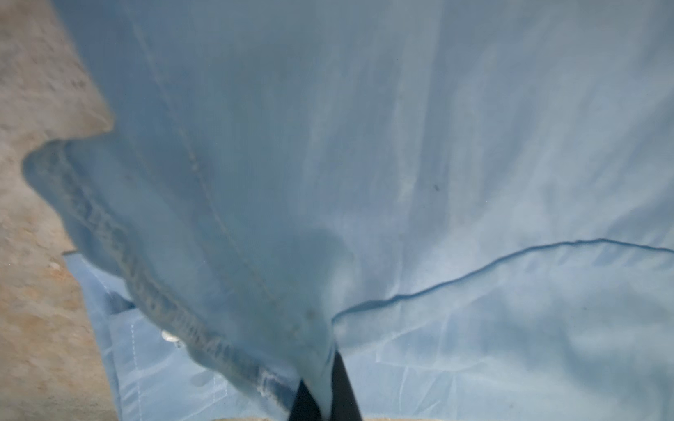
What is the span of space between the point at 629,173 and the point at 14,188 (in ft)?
0.848

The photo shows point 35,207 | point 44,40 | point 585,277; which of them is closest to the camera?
point 44,40

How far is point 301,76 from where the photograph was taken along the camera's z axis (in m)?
0.098

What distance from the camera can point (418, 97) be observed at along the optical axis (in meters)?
0.101

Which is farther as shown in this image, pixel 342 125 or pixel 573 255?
pixel 573 255

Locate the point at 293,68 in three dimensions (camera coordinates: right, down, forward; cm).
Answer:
(-1.6, -4.7, 9.6)

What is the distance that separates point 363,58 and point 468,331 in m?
0.141

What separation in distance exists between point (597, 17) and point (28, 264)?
25.7cm

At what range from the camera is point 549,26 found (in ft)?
0.317

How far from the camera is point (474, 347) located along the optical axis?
162 millimetres

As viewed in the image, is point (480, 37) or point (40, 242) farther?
point (40, 242)

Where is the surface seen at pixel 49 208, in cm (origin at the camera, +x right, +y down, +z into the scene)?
(-13.1, -0.1, 11.7)

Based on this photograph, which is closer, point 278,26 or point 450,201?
point 278,26

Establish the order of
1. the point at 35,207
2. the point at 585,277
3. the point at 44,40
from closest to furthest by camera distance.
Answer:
the point at 44,40
the point at 35,207
the point at 585,277

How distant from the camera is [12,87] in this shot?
96mm

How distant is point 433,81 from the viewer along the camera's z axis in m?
0.100

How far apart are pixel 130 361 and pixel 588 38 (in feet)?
0.828

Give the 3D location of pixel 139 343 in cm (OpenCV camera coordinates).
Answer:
(-11.1, 6.9, 14.9)

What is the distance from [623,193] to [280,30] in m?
0.151

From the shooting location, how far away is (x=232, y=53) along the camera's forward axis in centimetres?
9.5

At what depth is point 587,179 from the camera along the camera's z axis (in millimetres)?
118

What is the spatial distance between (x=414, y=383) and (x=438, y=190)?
0.130 meters

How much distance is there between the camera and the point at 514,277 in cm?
13.9
